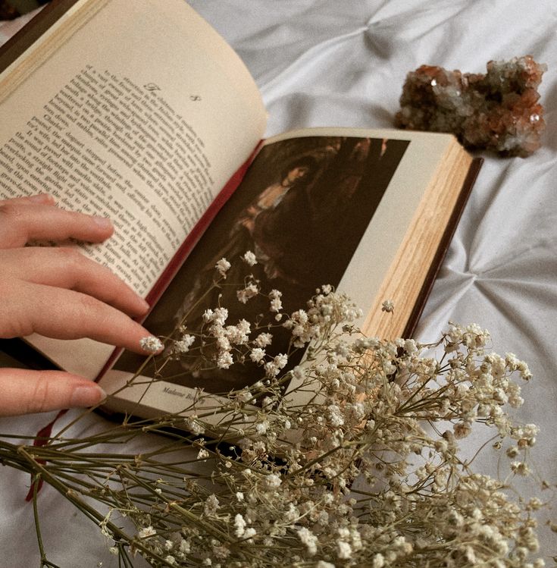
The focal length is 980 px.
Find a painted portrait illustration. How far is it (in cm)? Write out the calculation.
Location: (280, 246)
Edges: (158, 375), (371, 139)
Apparent size = √((371 - 158)² + (375 - 139)²) = 318 px
Real size ≈ 16.0 cm
Distance = focal length · real size / apparent size = 980 · 16.0 / 318 = 49.3 cm
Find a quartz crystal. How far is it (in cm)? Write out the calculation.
Location: (478, 105)
Edges: (401, 99), (542, 110)
Apparent size = √((542 - 401)² + (110 - 99)²) = 141 px
Real size ≈ 7.9 cm
Distance = focal length · real size / apparent size = 980 · 7.9 / 141 = 54.9 cm
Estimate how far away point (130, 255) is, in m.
0.488
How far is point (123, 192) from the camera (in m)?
0.489
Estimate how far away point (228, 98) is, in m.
0.531
